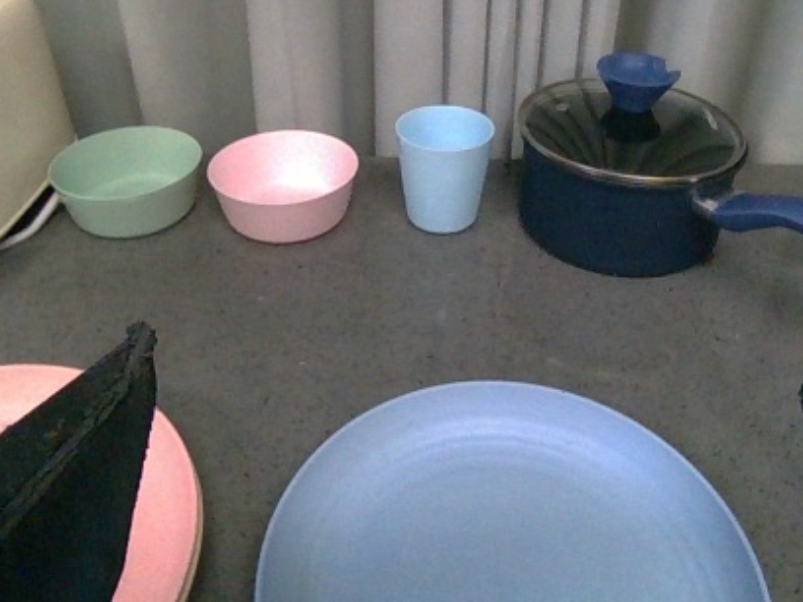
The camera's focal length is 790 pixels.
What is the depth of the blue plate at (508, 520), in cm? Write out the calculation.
True size ≈ 21.6 cm
Edge pixels: (272, 515), (733, 515)
Size in pixels = 733 - 272 = 461 px
Distance from the camera = focal length · true size / size in pixels = 790 · 21.6 / 461 = 37.0 cm
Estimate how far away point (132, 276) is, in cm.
56.7
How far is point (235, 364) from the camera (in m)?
0.491
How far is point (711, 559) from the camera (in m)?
0.363
